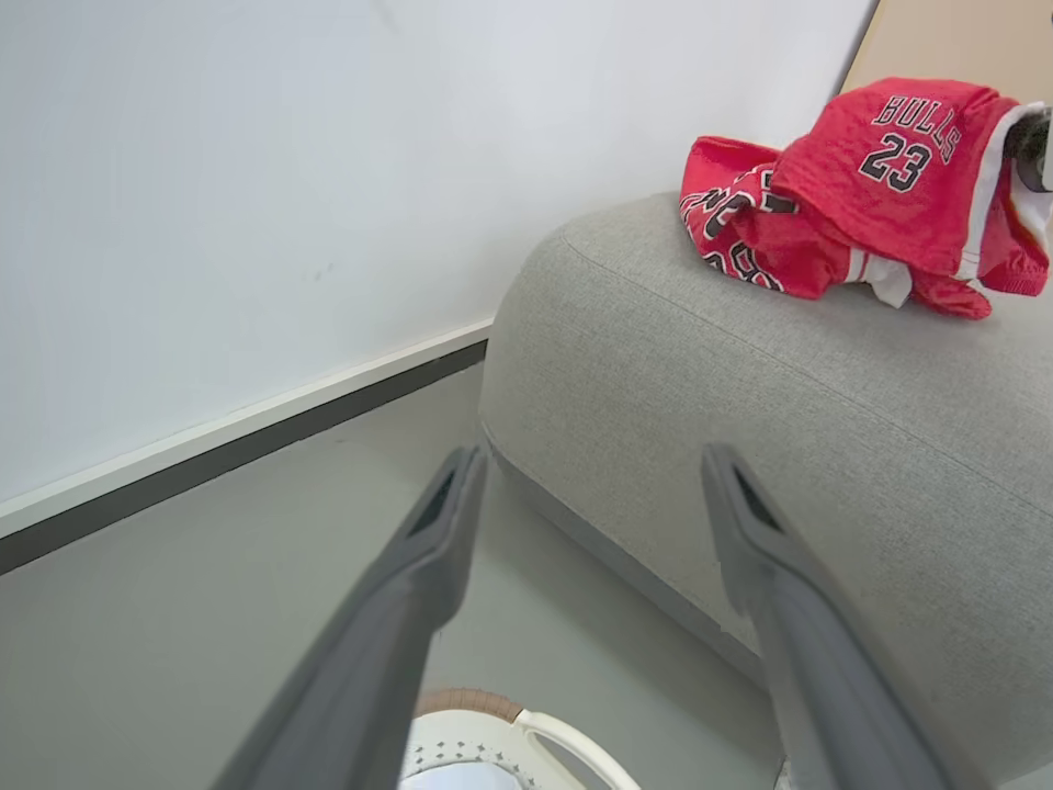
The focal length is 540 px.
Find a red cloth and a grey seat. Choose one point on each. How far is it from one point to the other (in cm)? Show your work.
Red cloth: at (890, 204), depth ≈ 35.4 cm
Grey seat: at (948, 440), depth ≈ 33.7 cm
Difference in the image plane ≈ 16.0 cm
Depth difference = 35.4 − 33.7 = 1.7 cm
Distance = √(difference in the image plane² + depth difference²) = √(16.0² + 1.7²) = 16.1 cm
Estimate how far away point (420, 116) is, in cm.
53.6
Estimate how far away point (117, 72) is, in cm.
33.6
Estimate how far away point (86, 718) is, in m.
0.379
